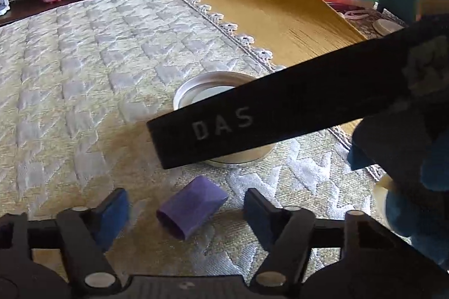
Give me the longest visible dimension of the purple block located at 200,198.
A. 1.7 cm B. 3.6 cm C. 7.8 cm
B
